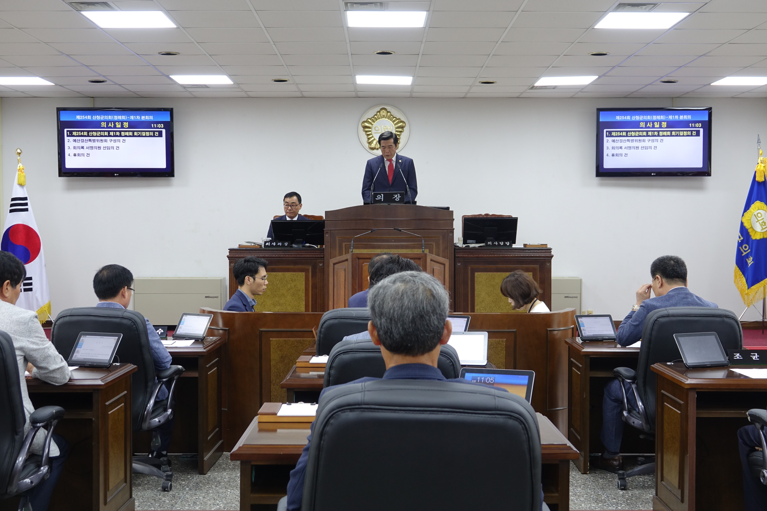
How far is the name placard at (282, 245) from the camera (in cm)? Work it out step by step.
Opposite edges: (263, 244), (301, 244)
True size ≈ 36.3 cm
Size in pixels = 301 - 263 = 38 px
Focal length ≈ 1020 px
Depth = focal length * true size / size in pixels = 1020 * 36.3 / 38 = 974.4 cm
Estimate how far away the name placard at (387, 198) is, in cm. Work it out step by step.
Opposite edges: (371, 198), (405, 197)
True size ≈ 31.6 cm
Size in pixels = sqrt((405 - 371)^2 + (198 - 197)^2) = 34 px
Depth = focal length * true size / size in pixels = 1020 * 31.6 / 34 = 948.0 cm
